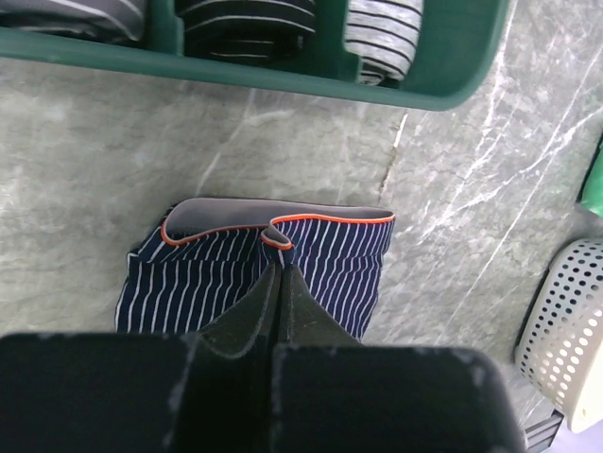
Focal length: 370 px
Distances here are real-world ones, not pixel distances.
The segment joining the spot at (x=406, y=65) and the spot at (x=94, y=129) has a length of 13.7 cm.
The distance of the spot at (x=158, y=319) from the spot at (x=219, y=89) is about 12.1 cm.
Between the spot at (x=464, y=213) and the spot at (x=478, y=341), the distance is 18.1 cm.
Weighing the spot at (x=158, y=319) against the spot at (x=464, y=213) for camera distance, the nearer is the spot at (x=158, y=319).
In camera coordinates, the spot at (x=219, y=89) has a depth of 18.0 cm.
